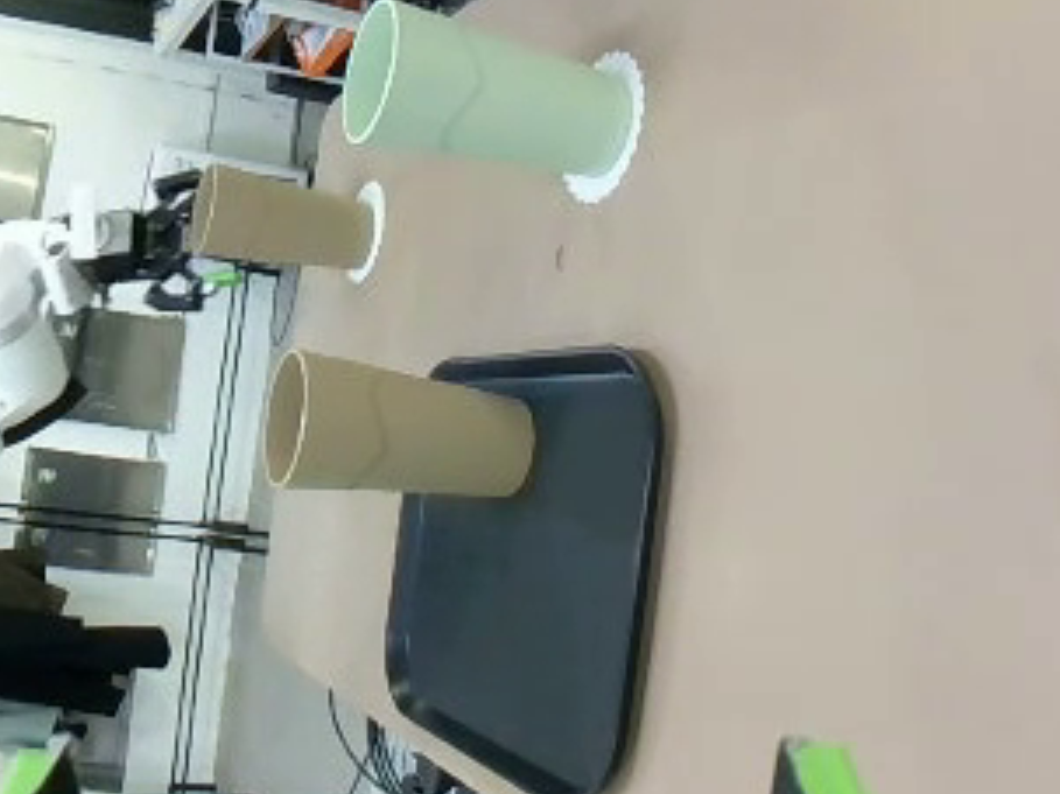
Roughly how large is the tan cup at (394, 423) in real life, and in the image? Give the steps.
Physical size: about 16.8 cm
Edges: (268, 418), (530, 429)
Size in pixels = sqrt((530 - 268)^2 + (429 - 418)^2) = 262 px
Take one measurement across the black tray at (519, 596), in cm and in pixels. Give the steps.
Physical size: about 26.6 cm
Edges: (499, 771), (547, 354)
Size in pixels = sqrt((547 - 499)^2 + (771 - 354)^2) = 420 px
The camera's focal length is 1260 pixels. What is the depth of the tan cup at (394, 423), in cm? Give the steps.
Distance from the camera = focal length * physical size / size in pixels = 1260 * 16.8 / 262 = 80.8 cm
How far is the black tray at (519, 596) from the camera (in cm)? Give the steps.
Distance from the camera = focal length * physical size / size in pixels = 1260 * 26.6 / 420 = 79.8 cm
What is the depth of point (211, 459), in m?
4.717
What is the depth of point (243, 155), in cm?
475.5
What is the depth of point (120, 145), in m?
4.604
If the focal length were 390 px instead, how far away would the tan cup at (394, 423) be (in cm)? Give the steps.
Distance from the camera = focal length * physical size / size in pixels = 390 * 16.8 / 262 = 25.0 cm
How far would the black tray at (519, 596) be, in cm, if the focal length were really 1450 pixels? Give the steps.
Distance from the camera = focal length * physical size / size in pixels = 1450 * 26.6 / 420 = 91.8 cm
